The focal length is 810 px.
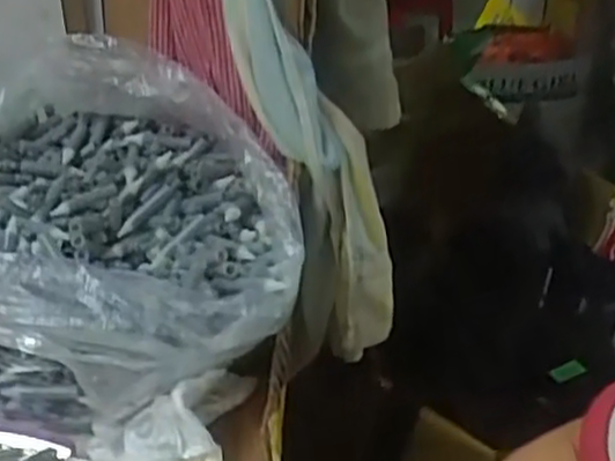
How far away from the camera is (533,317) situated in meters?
0.73

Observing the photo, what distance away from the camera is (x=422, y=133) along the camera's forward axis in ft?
2.88

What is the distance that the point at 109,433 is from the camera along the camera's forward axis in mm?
461

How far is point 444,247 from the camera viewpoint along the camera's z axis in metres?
0.77

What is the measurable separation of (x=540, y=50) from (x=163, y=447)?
1670mm

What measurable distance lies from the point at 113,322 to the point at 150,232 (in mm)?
119

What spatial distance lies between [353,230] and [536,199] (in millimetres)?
313

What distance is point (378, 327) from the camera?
59.7cm

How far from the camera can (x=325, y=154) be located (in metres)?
0.52

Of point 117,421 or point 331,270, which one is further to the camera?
point 331,270

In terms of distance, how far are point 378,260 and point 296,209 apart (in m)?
0.08

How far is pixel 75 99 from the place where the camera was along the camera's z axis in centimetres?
61.5

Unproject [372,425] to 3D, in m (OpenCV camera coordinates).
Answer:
(0.048, 0.151, 0.641)

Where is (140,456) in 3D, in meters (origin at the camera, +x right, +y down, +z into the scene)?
(-0.092, 0.125, 0.438)

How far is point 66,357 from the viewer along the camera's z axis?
442 mm

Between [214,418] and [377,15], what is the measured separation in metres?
0.34

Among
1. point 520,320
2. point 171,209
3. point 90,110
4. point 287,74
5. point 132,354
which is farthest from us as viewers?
point 520,320

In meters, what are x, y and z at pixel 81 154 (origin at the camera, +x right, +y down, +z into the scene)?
(-0.171, -0.058, 0.596)

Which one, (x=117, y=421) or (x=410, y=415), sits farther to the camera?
(x=410, y=415)

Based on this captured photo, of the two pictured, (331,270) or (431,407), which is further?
(431,407)

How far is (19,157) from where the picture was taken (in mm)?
591

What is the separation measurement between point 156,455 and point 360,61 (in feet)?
1.09

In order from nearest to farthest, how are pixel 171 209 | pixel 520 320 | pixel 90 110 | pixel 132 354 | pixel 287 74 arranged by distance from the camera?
pixel 132 354 < pixel 287 74 < pixel 171 209 < pixel 90 110 < pixel 520 320
